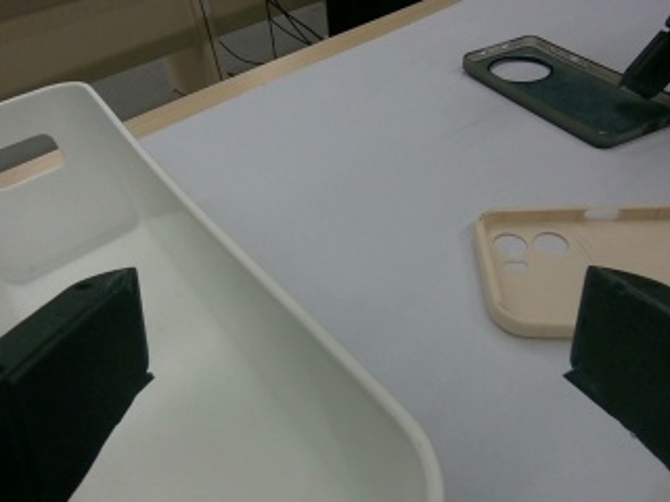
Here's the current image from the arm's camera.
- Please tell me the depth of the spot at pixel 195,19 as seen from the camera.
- approx. 1.574 m
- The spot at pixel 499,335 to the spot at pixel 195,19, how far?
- approx. 1.704 m
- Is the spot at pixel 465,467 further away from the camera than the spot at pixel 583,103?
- no
